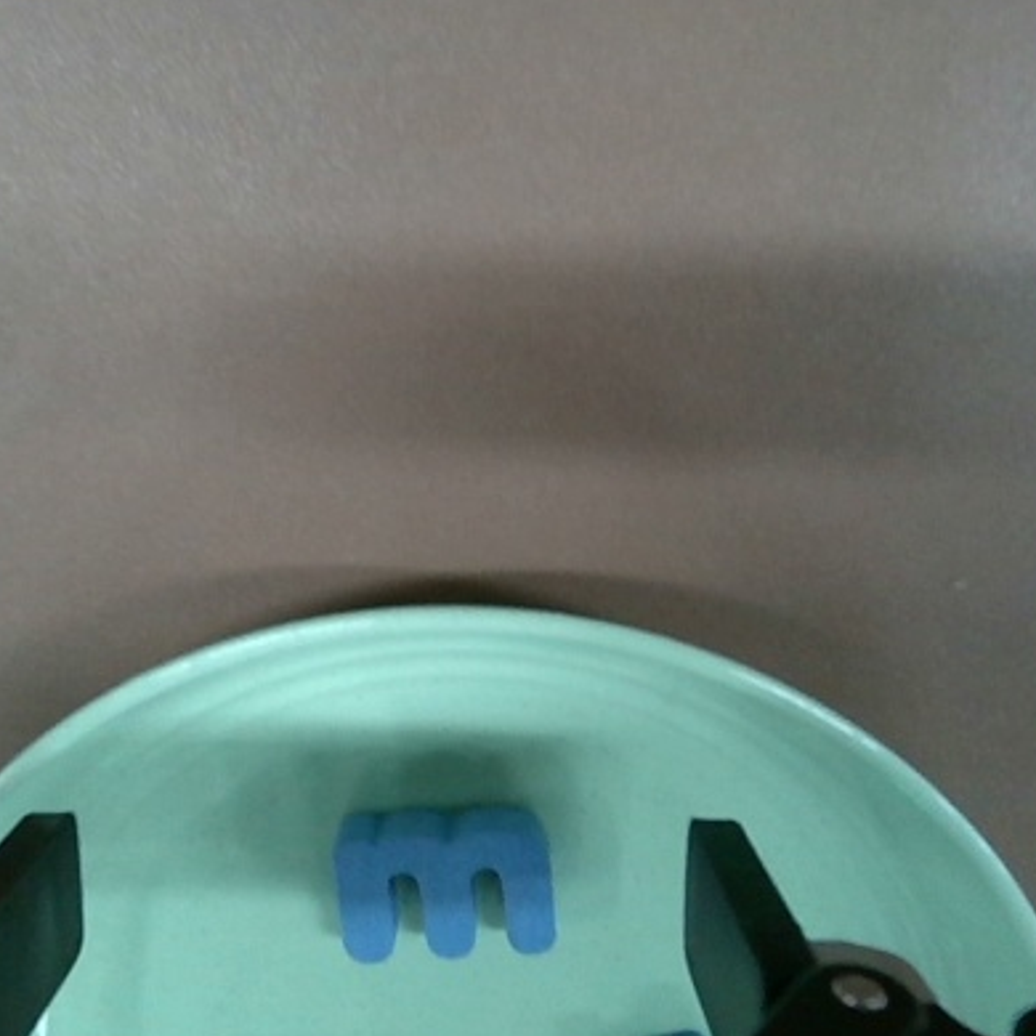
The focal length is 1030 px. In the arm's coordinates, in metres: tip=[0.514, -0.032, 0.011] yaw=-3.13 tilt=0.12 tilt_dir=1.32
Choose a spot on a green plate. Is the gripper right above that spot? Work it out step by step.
Green plate: at (227, 713)
Where the gripper would land: (385, 857)
Error right in the image ≈ -0.026 m
Error up in the image ≈ 0.023 m
Image right, in the arm's axes = (cos(yaw), sin(yaw)) = (cos(-3.13), sin(-3.13)) = (-1.000, -0.012)
Image up, in the arm's axes = (-sin(yaw), cos(yaw)) = (0.012, -1.000)
Move = error right × image right + error up × image up = -0.026 × (-1.000, -0.012) + 0.023 × (0.012, -1.000) = (0.026, -0.023) m
Target = tip + move = (0.514, -0.032) + (0.026, -0.023) = (0.540, -0.055) m
Distance to move = √(0.026² + (-0.023)²) = 0.035 m
Lined up (within 0.02 m)? 0.035 ≥ 0.02, so no
